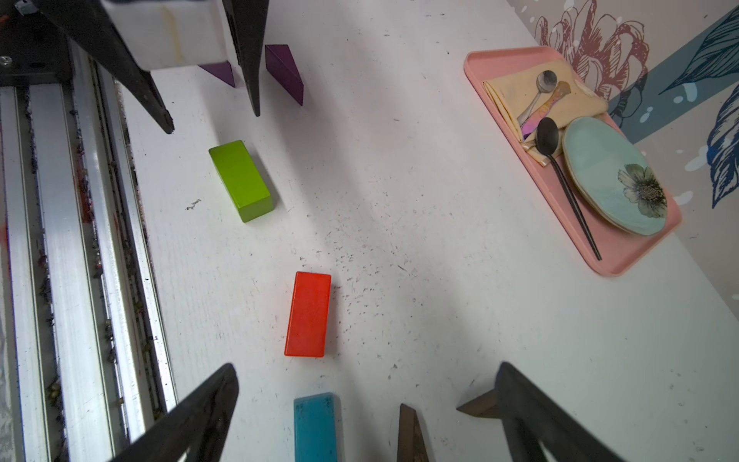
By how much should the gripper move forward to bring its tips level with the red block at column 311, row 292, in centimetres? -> 10.4 cm
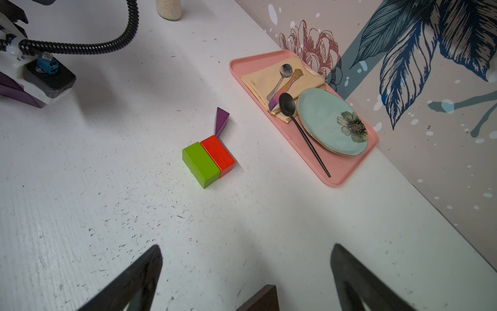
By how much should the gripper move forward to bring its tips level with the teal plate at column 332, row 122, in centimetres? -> 37.4 cm
